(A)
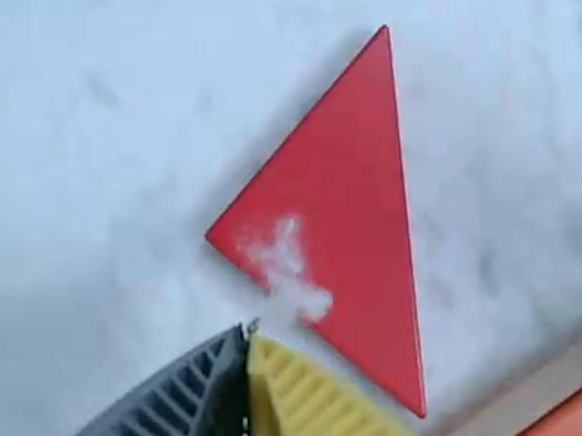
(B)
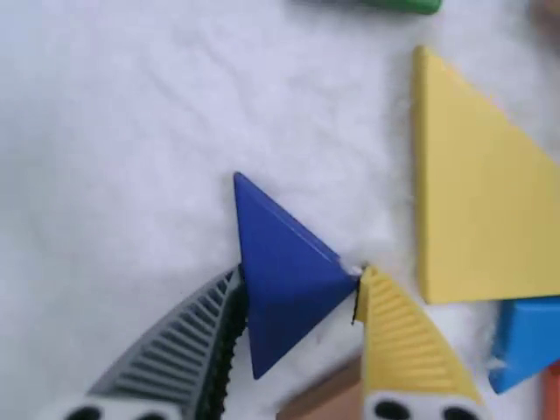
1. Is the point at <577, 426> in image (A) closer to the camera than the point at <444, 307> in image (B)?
No.
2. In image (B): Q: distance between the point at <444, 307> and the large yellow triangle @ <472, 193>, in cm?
4.1 centimetres.
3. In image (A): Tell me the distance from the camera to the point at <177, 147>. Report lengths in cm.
17.3 centimetres.
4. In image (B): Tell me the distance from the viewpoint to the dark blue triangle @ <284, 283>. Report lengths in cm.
11.3 centimetres.
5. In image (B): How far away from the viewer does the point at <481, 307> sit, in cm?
12.1 centimetres.
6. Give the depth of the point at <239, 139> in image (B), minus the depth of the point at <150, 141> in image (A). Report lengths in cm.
-6.4 centimetres.
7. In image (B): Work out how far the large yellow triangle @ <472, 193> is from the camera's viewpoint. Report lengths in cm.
10.0 centimetres.
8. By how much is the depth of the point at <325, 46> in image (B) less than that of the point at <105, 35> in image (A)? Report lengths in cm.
7.4 centimetres.
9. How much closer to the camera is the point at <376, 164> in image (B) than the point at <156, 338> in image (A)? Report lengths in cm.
6.1 centimetres.
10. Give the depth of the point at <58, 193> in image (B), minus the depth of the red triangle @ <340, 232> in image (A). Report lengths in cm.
-4.9 centimetres.
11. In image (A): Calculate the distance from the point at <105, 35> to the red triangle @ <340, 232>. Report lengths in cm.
7.8 centimetres.
